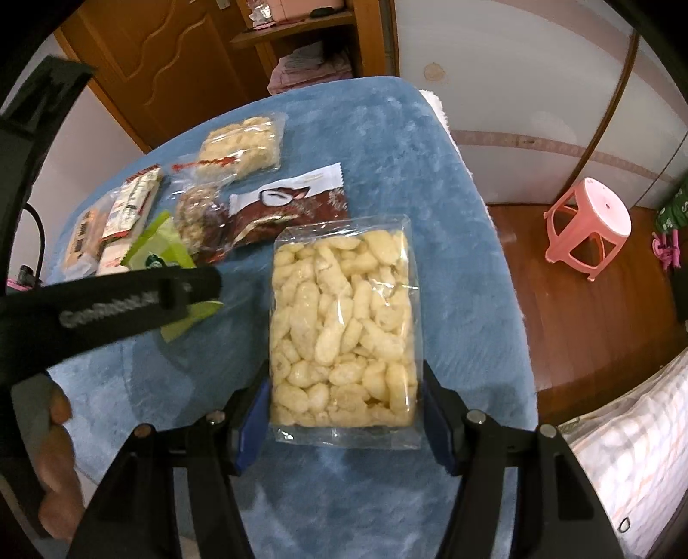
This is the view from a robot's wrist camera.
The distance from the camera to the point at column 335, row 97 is 216 mm.
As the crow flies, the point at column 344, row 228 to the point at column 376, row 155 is 99 mm.
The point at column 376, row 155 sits 177 mm from the camera.
